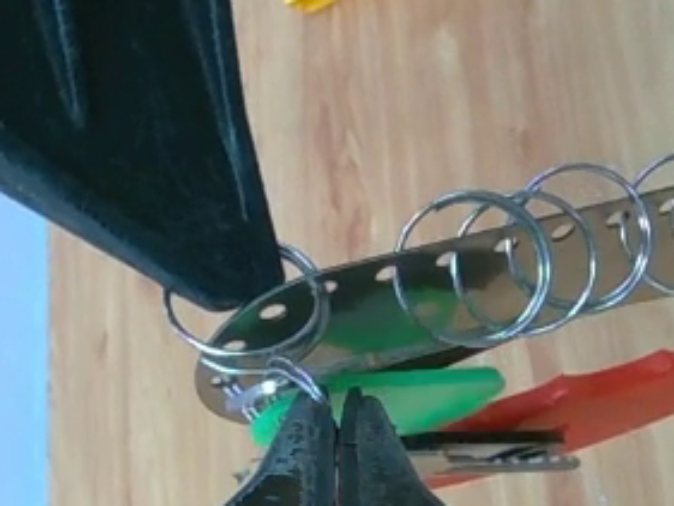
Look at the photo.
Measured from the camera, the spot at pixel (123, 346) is 24.6 inches away.
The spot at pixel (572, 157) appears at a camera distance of 14.4 inches.
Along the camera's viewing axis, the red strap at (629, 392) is 7.1 inches out.
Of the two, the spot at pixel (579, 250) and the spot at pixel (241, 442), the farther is the spot at pixel (241, 442).
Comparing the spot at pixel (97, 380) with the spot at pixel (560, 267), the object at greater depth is the spot at pixel (97, 380).
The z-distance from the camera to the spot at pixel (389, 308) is 6.2 inches.
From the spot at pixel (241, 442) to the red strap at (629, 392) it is 13.7 inches.
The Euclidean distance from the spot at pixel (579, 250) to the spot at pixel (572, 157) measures 8.1 inches.
